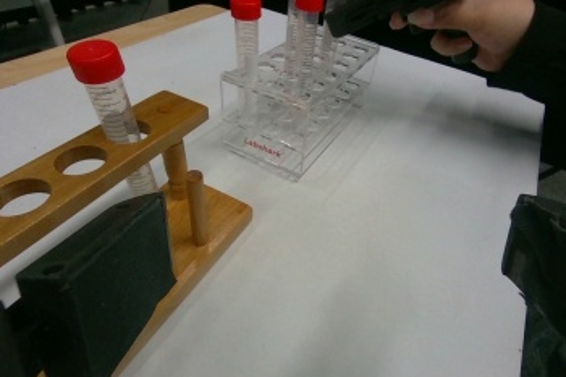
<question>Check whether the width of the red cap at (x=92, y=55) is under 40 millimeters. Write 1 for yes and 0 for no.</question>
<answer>1</answer>
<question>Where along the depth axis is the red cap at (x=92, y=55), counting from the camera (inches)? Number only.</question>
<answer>5.8</answer>
